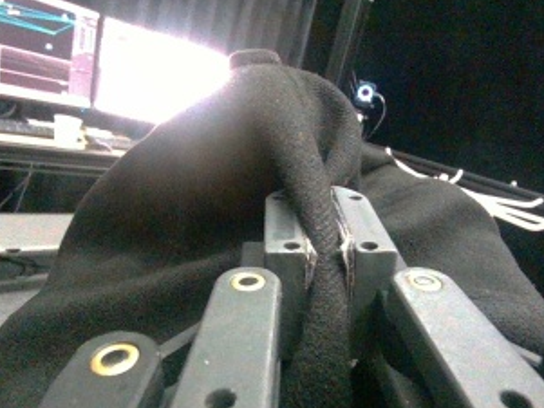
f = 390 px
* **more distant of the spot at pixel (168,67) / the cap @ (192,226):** The spot at pixel (168,67)
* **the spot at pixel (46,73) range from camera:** 52.9 inches
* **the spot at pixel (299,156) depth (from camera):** 3.9 inches
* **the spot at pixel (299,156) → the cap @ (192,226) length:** 2.1 inches
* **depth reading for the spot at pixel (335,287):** 3.2 inches
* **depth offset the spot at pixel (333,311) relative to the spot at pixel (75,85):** -52.3 inches
